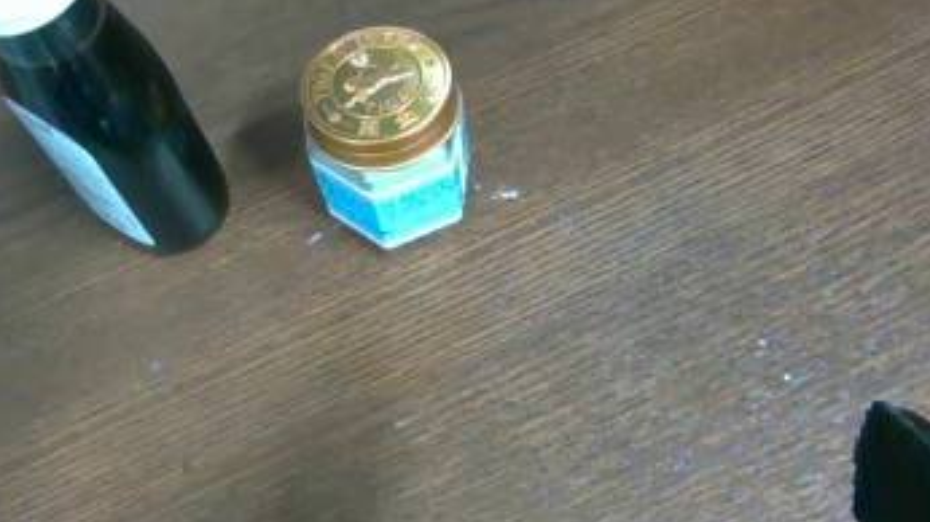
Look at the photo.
(1) Lateral shift needed to align the end effector with the container at <380, 90>? In centimetres, please.
Solution: Relative to the jaws, the side-to-side position of the container at <380, 90> is 0.2 cm to the right.
(2) How far ahead of the fingertips is the container at <380, 90>, measured along the gripper's pointing direction? In centimetres, please.
Solution: The forward distance from the fingertips along the approach axis to the container at <380, 90> is 13.2 cm.
